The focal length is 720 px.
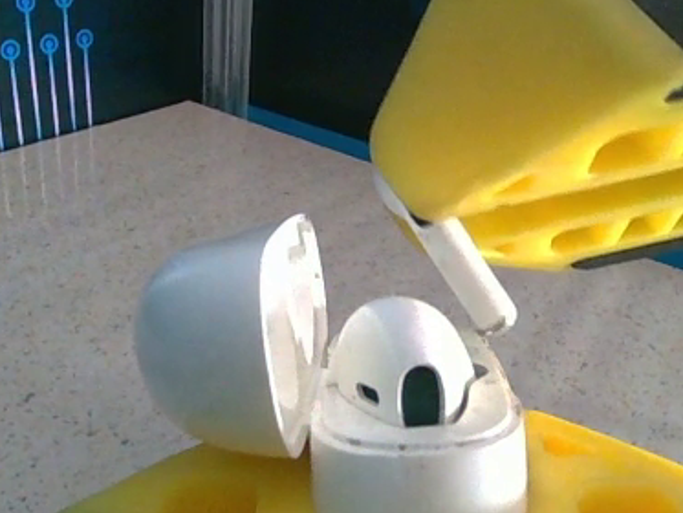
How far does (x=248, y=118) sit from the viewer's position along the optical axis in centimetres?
82.7

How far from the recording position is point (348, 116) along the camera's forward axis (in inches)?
30.13

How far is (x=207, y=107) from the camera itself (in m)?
0.79

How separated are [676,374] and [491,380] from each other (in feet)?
1.38

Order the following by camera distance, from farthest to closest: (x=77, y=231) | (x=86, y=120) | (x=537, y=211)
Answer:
(x=86, y=120)
(x=77, y=231)
(x=537, y=211)

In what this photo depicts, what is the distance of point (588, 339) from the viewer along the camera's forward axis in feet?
1.52

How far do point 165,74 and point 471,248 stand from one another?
73.2 centimetres

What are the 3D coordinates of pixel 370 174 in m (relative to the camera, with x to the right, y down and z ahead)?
(0.028, -0.077, 0.666)

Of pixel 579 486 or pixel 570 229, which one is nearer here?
pixel 579 486

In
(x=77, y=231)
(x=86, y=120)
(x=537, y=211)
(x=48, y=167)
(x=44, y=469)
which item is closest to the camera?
(x=537, y=211)

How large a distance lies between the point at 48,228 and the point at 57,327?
124 mm

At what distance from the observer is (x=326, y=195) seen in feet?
2.04

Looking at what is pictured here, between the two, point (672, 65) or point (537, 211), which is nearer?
point (672, 65)

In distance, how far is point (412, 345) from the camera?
0.213 ft

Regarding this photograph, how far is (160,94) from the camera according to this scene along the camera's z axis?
2.529 feet

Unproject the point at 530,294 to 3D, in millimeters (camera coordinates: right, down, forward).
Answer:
(136, 27, 508)

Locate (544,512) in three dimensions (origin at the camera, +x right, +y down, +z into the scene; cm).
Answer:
(1.8, 2.3, 6.5)

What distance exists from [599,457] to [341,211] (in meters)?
0.53

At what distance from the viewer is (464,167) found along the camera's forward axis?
0.09 metres

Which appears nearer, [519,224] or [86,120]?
[519,224]

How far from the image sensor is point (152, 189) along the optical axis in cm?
60.2

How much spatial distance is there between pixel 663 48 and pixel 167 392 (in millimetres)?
60

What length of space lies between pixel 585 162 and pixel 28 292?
44.4 cm
